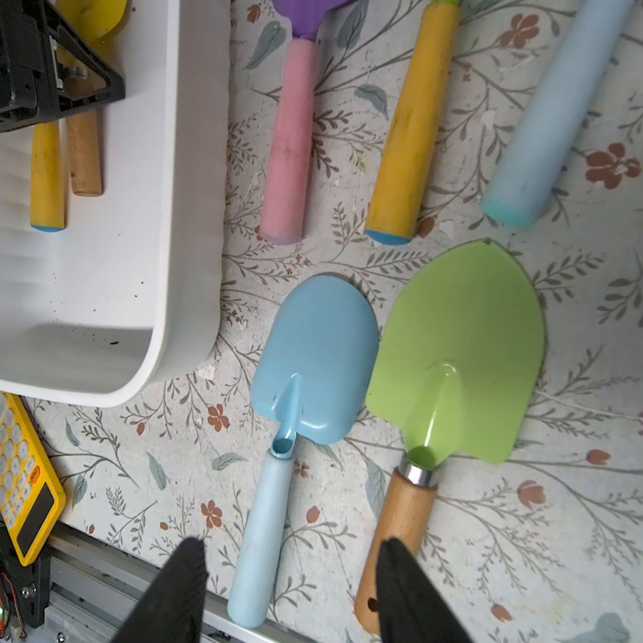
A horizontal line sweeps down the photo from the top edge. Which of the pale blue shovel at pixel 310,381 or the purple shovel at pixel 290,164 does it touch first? the purple shovel
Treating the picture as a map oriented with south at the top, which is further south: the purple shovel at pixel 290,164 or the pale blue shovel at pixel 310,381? the purple shovel
